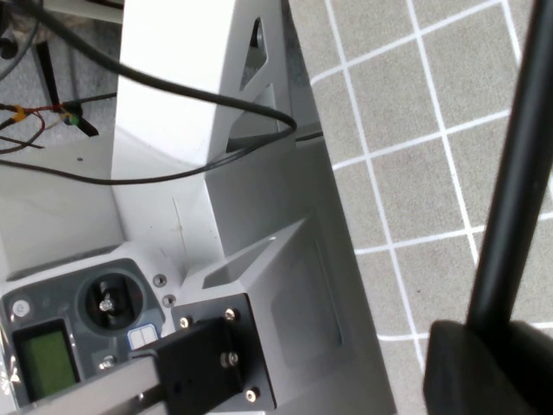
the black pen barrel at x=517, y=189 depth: 0.09 m
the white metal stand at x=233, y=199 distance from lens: 0.47 m
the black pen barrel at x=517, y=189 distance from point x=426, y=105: 0.17 m
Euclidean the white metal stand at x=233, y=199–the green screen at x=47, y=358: 0.20 m
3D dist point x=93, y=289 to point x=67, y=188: 0.14 m
